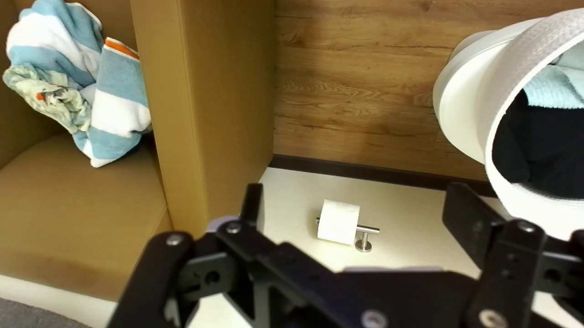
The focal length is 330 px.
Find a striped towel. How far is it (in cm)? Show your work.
Location: (121, 103)
Edges: (44, 115), (116, 39)
Span in pixels = √((116 − 44)² + (115 − 39)²) = 105 px
Actual span ≈ 25.9 cm
Depth = focal length × actual span ÷ span in pixels = 330 × 25.9 ÷ 105 = 81.4 cm
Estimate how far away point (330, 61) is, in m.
1.241
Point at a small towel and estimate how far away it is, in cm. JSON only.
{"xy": [47, 98], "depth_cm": 76.1}
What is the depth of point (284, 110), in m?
1.373
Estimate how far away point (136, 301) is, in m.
0.082
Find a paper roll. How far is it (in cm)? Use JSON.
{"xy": [338, 221], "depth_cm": 94.5}
